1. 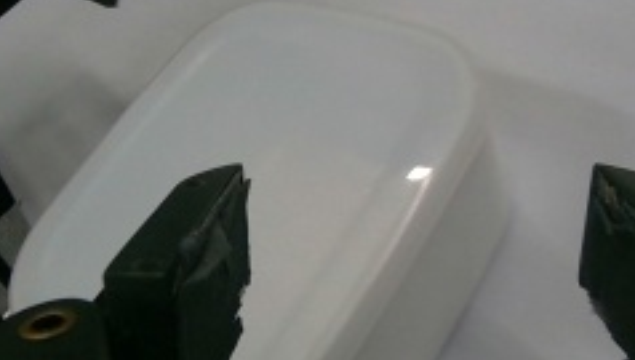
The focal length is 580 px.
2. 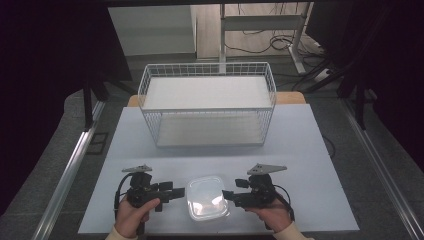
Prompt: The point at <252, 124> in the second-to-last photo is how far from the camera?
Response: 16.6 centimeters

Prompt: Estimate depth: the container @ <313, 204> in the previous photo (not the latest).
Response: 14.2 centimeters

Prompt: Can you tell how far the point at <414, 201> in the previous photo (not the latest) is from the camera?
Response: 13.0 centimeters

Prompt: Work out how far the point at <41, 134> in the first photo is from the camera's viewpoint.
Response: 33.8 centimeters

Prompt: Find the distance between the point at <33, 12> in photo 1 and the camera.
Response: 42.9 centimeters

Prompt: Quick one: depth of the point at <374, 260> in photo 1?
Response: 12.8 centimeters

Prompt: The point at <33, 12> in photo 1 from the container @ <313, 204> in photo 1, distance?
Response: 37.3 centimeters

